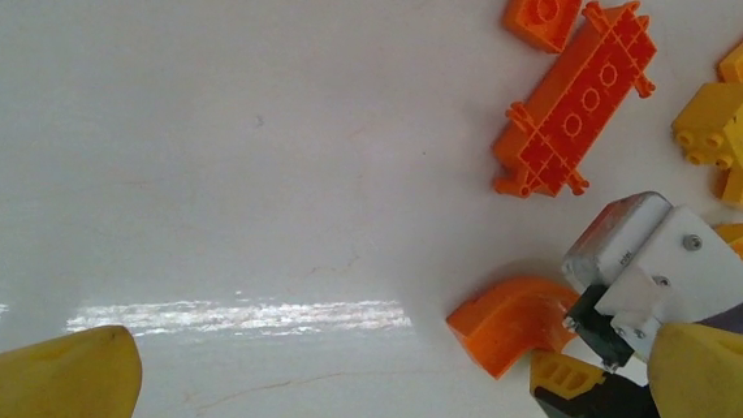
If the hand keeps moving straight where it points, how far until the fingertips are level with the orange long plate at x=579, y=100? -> 160 mm
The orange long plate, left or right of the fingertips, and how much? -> 89 mm to the right
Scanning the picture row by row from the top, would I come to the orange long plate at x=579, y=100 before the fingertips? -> yep
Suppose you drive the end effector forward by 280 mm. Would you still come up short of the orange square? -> nope
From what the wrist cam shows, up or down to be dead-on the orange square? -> up
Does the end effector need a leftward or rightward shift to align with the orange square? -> right
